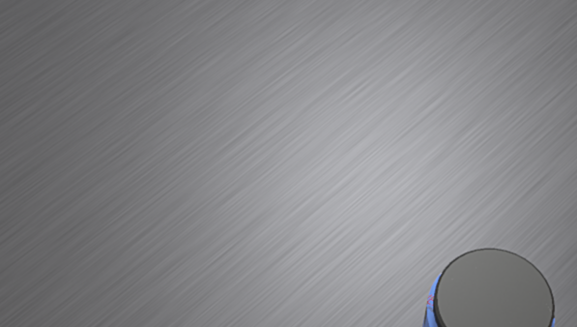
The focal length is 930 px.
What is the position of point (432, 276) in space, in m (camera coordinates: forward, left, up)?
(0.755, -0.118, -0.092)

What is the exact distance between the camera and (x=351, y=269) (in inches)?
29.97

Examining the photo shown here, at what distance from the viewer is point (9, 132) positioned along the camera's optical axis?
0.850 metres

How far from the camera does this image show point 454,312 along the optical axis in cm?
61.9

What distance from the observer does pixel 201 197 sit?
80.4 cm

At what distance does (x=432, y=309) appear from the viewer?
639mm

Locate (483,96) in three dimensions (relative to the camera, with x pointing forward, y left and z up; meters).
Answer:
(0.845, -0.178, 0.061)

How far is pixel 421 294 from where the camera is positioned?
74.7cm

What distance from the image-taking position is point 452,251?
0.766 meters

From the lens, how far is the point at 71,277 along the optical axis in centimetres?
77.0

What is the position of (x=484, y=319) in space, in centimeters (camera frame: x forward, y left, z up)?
(61.6, -13.1, -10.4)

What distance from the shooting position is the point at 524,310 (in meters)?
0.618
